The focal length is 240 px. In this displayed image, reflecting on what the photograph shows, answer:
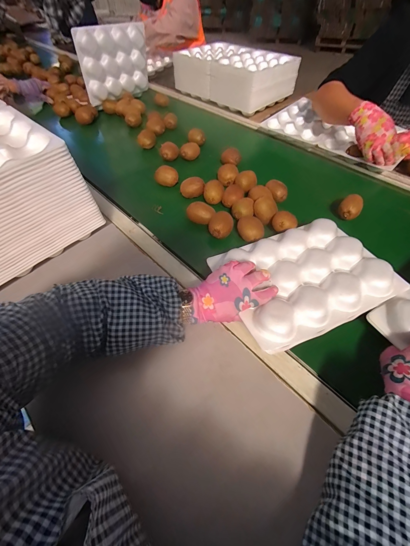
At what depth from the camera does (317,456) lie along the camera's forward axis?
0.294m

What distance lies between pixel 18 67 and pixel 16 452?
1.946 m

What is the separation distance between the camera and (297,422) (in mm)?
317

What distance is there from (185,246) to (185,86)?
90.4cm

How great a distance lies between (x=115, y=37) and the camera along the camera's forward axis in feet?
2.804

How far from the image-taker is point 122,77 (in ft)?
3.200

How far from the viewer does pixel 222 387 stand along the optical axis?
34.3cm

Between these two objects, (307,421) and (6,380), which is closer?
(6,380)

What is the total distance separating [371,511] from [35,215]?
598 mm

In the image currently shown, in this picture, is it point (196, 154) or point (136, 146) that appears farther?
point (136, 146)

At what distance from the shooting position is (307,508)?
267 millimetres

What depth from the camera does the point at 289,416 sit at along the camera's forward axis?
0.320m

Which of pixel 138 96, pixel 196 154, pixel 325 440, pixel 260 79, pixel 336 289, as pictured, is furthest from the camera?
pixel 138 96

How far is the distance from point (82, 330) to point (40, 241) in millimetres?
241

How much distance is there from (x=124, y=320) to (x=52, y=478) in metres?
0.168

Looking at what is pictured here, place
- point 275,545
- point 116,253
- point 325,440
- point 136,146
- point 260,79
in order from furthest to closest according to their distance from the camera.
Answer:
point 136,146, point 260,79, point 116,253, point 325,440, point 275,545

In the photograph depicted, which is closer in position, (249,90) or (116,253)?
(116,253)

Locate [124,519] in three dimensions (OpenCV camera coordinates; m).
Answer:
(-0.070, 0.216, 0.206)

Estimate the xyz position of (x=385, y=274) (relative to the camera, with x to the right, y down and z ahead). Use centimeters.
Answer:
(30.9, 0.3, 40.4)

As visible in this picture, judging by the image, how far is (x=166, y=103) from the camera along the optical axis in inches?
41.67

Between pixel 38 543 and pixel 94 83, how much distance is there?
1.219 m

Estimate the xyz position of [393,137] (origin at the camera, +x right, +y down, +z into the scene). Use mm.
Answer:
(489, -353, 613)

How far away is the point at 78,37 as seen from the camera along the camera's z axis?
2.608ft
